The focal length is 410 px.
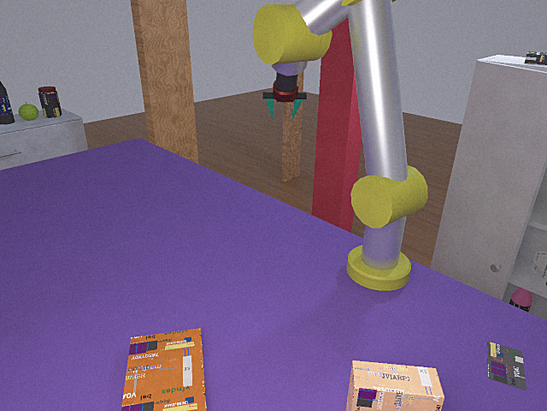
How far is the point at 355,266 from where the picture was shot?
863 millimetres

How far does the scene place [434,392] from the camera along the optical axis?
418 mm

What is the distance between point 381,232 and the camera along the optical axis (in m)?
0.815

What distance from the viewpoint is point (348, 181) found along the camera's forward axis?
221.1cm

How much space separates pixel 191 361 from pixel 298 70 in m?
0.571

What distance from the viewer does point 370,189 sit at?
77.9cm

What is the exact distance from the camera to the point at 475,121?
1271 millimetres

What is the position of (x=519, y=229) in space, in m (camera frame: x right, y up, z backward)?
(0.707, -0.068, -1.185)

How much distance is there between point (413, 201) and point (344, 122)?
1.333m

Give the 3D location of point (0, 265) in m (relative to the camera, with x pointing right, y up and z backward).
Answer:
(-0.603, -0.133, -0.910)

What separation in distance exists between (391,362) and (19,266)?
2.623 feet

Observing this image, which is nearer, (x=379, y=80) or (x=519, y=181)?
(x=379, y=80)

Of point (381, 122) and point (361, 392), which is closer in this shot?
point (361, 392)

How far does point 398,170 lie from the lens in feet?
2.522

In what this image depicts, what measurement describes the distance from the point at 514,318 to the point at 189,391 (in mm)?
608

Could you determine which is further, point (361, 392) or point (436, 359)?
point (436, 359)

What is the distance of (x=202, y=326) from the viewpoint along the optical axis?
75.1 centimetres
